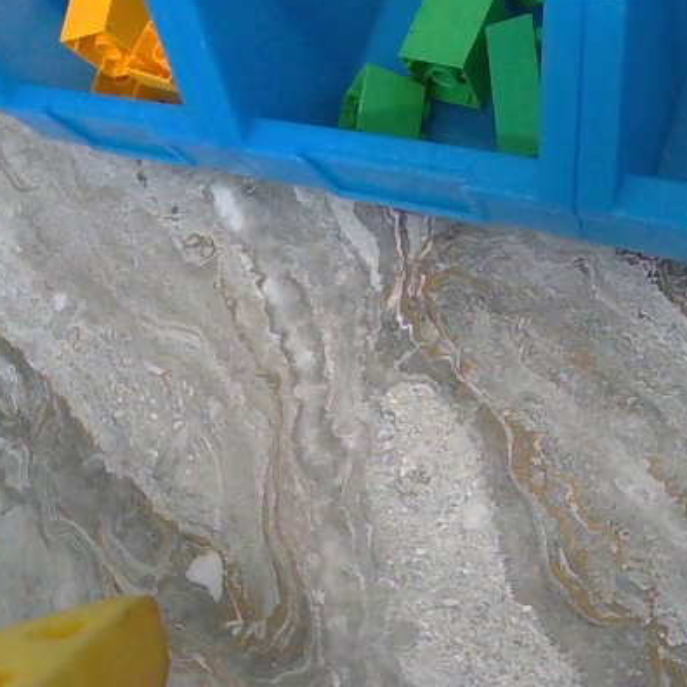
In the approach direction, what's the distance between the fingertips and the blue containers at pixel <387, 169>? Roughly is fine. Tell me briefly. Roughly 8 inches.
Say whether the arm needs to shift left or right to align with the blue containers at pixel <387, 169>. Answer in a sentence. That's left.
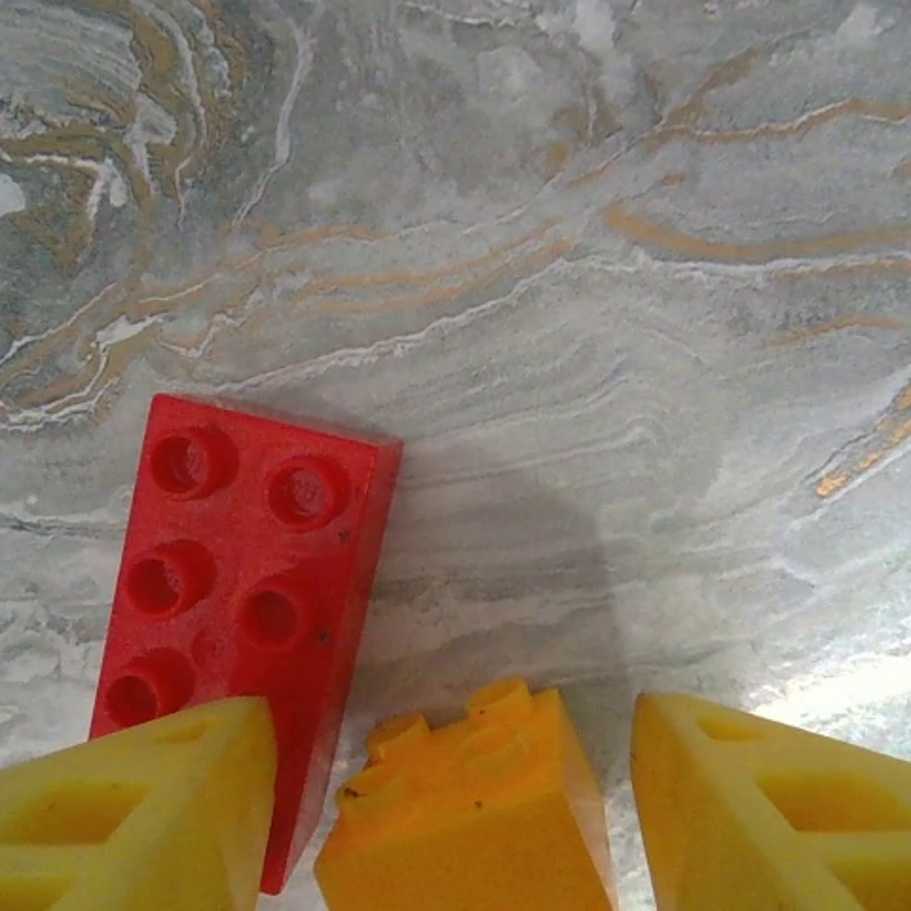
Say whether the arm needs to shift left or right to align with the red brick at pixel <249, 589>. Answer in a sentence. That's left.
